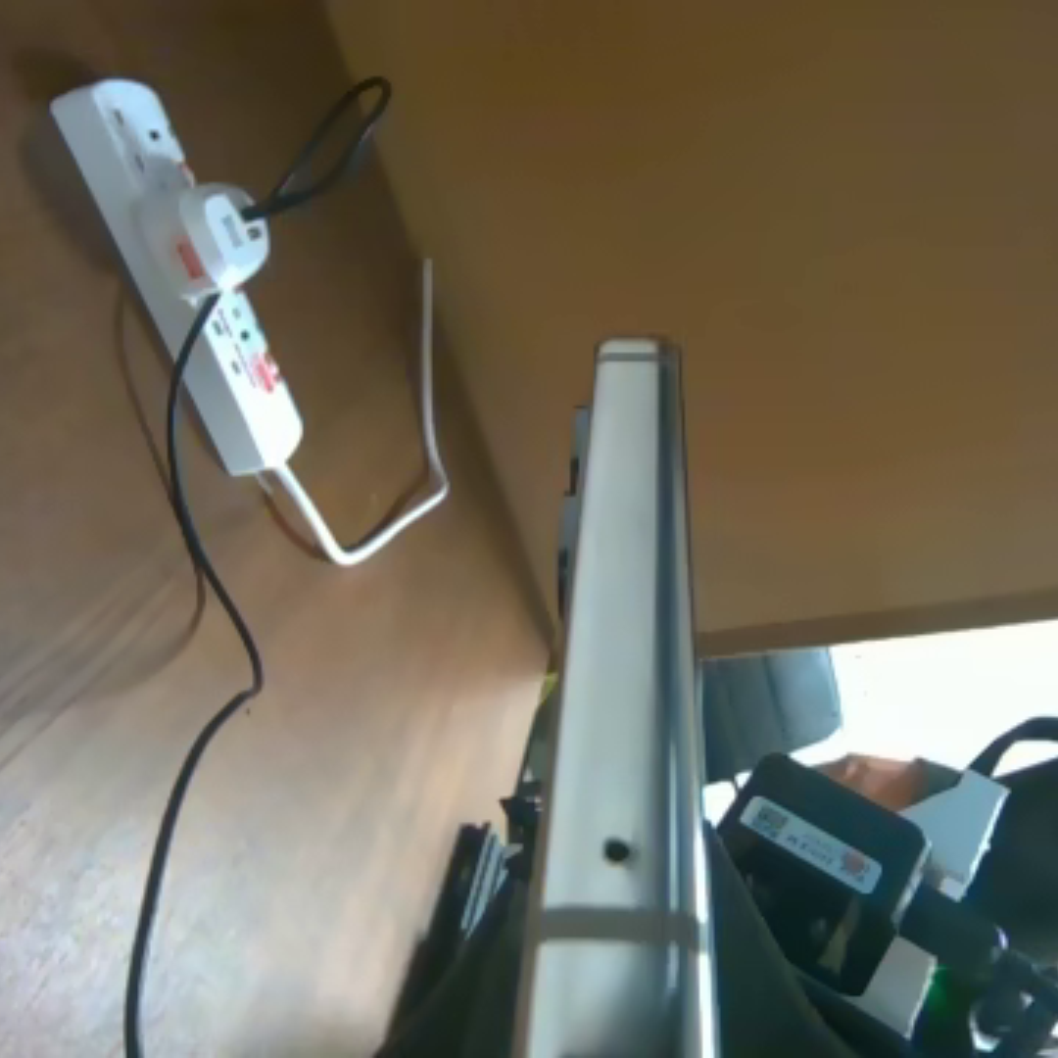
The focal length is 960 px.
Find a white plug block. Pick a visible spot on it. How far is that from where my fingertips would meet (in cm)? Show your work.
Where the fingertips would meet: at (632, 868), depth ≈ 9.5 cm
White plug block: at (116, 127), depth ≈ 46.1 cm
Ahead = object depth - fingertip depth = 46.1 - 9.5 = 36.6 cm
Right of the fingertips ≈ -25.6 cm
Down from the fingertips ≈ -23.0 cm
Straight-line distance = sqrt(ahead^2 + right^2 + down^2) = sqrt(36.6^2 + (-25.6)^2 + (-23.0)^2) = 50.2 cm
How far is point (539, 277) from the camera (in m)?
0.87
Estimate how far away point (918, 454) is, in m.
0.89
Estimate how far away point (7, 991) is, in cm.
34.2
